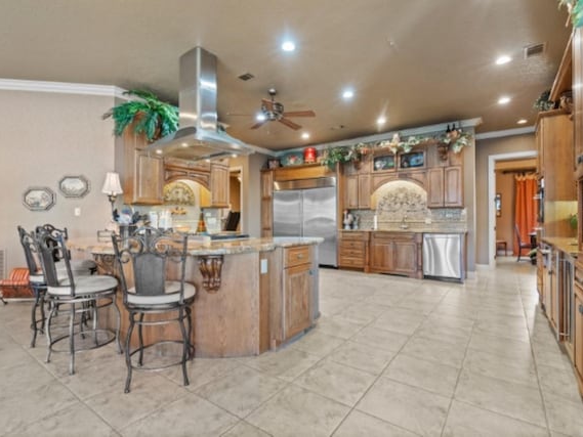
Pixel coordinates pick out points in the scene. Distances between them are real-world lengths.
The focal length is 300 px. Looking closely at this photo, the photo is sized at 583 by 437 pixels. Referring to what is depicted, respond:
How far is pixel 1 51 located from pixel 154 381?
159 inches

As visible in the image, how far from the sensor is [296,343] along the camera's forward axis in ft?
8.88

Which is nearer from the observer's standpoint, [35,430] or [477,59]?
[35,430]

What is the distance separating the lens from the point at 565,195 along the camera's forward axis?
3.19 metres

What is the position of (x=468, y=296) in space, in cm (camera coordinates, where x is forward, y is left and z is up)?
(429, -254, -111)

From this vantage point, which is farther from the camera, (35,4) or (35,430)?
(35,4)

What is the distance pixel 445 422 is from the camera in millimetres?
1641

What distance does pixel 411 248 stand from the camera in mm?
5546

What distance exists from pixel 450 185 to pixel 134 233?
5.44m

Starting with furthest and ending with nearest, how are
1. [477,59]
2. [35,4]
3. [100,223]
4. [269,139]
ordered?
[269,139] → [100,223] → [477,59] → [35,4]

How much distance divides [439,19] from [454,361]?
9.90 ft

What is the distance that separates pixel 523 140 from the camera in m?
6.11

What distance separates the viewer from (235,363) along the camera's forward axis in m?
2.31

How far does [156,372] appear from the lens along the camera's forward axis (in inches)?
86.2

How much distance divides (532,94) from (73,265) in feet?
20.9

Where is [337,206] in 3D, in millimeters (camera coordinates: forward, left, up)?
(6627, -1022, 274)

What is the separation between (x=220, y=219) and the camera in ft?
21.1

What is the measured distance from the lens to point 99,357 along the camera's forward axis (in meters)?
2.43

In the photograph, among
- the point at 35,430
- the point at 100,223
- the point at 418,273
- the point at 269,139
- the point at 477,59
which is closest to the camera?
the point at 35,430

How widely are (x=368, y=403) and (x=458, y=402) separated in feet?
1.80

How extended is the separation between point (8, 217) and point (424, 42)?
563 cm

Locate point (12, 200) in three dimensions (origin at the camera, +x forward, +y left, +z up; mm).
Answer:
(4074, 3781, 251)

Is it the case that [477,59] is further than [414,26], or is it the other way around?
[477,59]
